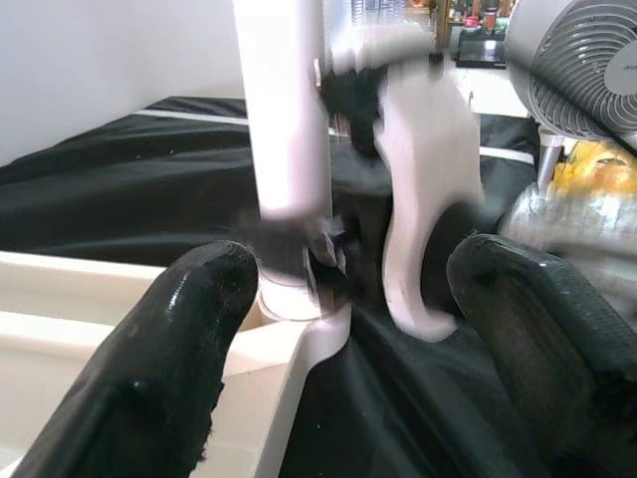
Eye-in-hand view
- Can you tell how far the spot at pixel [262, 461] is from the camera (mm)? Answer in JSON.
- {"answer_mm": 202}
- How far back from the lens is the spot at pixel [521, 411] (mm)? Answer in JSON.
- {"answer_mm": 72}
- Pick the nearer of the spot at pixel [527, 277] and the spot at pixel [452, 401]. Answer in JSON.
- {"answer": "spot at pixel [527, 277]"}
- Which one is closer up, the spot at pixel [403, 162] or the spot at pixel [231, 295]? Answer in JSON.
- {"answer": "spot at pixel [231, 295]"}
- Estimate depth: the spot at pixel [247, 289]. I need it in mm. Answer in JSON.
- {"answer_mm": 93}
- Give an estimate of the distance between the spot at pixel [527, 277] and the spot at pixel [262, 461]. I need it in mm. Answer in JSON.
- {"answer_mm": 180}
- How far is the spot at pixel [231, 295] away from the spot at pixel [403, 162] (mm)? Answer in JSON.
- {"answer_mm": 67}
